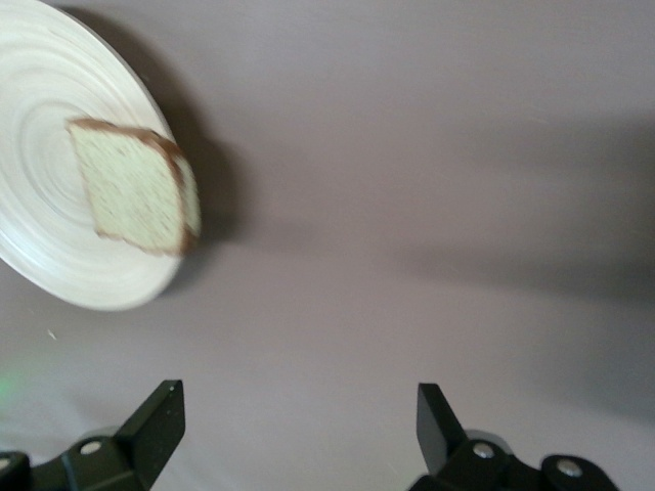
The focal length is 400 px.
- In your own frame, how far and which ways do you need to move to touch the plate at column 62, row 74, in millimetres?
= left by 231; up by 194; forward by 220
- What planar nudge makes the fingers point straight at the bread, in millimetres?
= left by 159; up by 102
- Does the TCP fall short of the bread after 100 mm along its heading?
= yes
